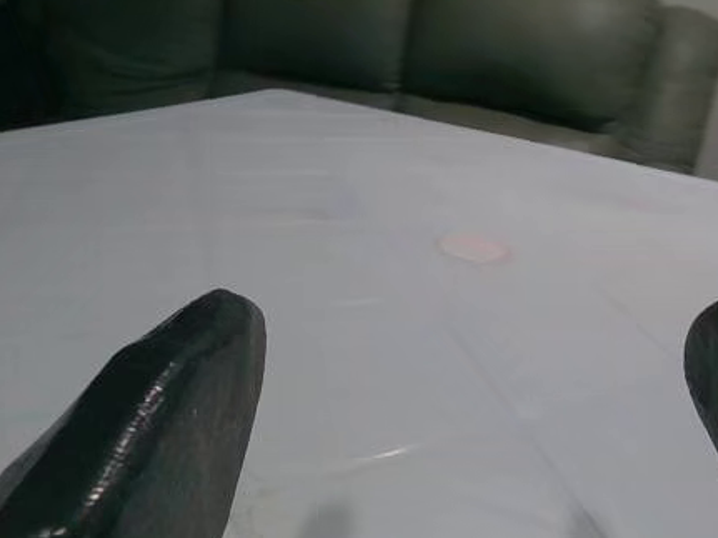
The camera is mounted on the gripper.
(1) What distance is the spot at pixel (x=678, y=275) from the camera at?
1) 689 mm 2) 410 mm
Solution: 2
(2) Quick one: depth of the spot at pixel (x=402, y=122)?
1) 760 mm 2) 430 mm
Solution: 1
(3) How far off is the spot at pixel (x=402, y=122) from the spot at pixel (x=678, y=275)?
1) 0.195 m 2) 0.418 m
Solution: 2
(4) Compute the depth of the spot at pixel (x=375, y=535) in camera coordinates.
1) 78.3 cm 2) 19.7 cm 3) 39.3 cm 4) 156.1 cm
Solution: 2
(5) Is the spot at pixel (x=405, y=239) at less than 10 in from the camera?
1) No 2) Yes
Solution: 1
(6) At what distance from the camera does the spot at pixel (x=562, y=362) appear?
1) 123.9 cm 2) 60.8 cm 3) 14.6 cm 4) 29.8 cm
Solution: 4
